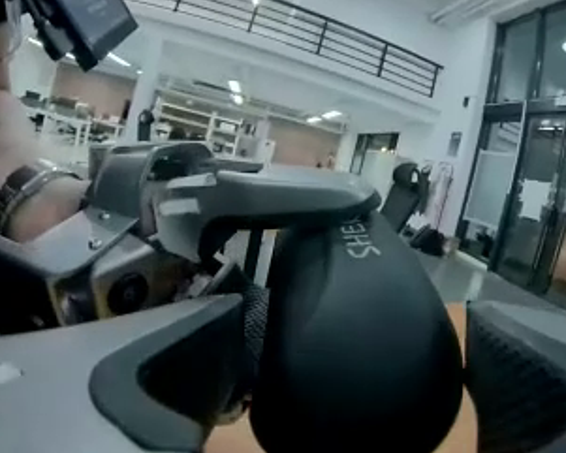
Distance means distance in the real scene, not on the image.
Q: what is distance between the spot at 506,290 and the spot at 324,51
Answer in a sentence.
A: distance from the spot at 506,290 to the spot at 324,51 is roughly 435 cm
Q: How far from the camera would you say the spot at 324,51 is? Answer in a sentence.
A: The spot at 324,51 appears at a camera distance of 386 cm.
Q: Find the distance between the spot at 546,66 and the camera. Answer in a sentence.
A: Seen from the camera, the spot at 546,66 lies at a depth of 233 cm.
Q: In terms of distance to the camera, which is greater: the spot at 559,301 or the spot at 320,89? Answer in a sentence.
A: Of the two, the spot at 559,301 and the spot at 320,89, the farther is the spot at 320,89.
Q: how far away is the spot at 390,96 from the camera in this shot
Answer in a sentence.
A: The spot at 390,96 lies at roughly 409 cm from the camera.
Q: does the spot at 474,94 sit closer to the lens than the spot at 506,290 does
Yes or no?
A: no
